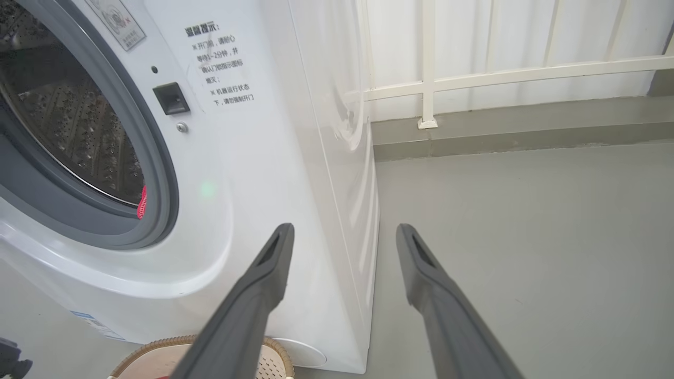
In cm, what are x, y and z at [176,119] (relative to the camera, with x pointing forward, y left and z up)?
(21.0, 13.1, 7.4)

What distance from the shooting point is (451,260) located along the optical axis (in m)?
0.615

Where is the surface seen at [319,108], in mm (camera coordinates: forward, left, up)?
(228, 15, 90)

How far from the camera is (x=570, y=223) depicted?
2.084 ft

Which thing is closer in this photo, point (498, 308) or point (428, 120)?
point (498, 308)

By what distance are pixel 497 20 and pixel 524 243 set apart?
79.0 centimetres

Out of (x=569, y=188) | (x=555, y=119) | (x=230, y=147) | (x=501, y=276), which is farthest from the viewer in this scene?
(x=555, y=119)

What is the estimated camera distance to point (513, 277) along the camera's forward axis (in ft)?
1.803

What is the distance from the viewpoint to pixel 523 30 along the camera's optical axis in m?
0.915

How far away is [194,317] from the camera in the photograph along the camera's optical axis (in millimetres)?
390

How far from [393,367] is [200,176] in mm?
438

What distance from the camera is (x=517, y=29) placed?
3.007 ft

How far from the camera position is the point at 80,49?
0.184 m

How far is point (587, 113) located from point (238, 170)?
4.199 ft

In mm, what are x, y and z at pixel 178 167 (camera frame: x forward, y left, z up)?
(242, 149, 40)

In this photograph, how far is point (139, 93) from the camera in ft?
0.670

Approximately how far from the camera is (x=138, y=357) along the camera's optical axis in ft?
1.305

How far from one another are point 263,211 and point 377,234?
1.670 ft

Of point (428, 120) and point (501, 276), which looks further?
point (428, 120)

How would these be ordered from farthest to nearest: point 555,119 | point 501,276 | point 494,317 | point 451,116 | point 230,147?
point 451,116
point 555,119
point 501,276
point 494,317
point 230,147

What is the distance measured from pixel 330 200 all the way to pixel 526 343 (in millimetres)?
458

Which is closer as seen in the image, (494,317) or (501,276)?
(494,317)

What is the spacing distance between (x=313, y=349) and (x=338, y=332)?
7.3 centimetres
